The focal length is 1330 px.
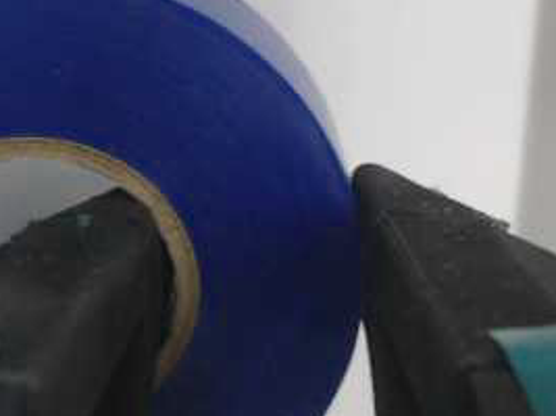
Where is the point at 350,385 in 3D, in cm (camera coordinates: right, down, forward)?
(1.0, 2.6, 19.3)

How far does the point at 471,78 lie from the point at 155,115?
0.196 ft

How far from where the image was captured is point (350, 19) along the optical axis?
18.0 cm

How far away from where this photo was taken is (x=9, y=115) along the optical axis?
136mm

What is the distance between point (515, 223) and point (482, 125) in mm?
15

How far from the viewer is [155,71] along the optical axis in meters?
0.14

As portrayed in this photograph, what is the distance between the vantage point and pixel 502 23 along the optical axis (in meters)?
0.18

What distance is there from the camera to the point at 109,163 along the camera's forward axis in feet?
0.46

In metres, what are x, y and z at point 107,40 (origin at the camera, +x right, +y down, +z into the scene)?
(-0.017, -0.017, 0.133)

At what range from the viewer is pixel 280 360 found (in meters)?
0.15

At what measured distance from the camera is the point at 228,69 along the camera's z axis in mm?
135

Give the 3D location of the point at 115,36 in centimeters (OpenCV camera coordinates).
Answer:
(-1.6, -1.7, 13.3)

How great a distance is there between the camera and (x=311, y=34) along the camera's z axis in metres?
0.18

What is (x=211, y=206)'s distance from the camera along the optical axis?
0.466ft
